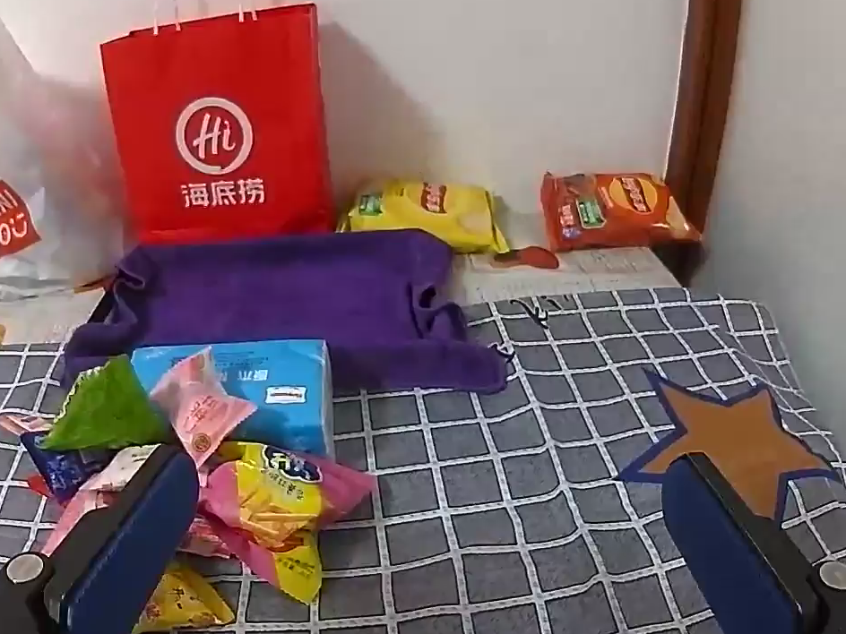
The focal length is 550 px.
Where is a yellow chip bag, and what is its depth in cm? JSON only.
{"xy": [455, 213], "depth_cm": 62.9}
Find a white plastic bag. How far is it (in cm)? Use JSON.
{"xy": [17, 168], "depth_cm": 45.2}
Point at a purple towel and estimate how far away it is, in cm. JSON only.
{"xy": [361, 294], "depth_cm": 54.3}
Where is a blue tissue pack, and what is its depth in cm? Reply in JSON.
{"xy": [276, 374], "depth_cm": 36.1}
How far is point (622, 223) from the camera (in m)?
0.64
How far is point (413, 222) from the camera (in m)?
0.61
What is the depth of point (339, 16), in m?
0.57
